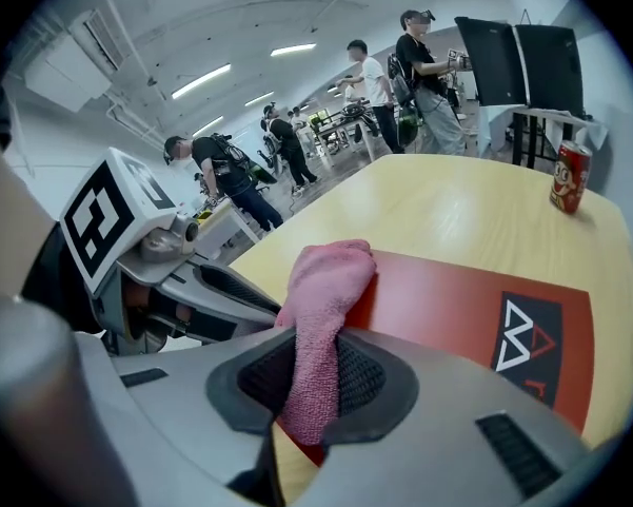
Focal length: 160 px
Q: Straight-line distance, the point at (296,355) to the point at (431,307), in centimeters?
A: 9.5
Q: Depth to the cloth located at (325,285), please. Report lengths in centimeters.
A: 11.0
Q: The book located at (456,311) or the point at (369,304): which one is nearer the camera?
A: book located at (456,311)
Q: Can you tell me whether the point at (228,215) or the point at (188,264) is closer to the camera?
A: point at (188,264)
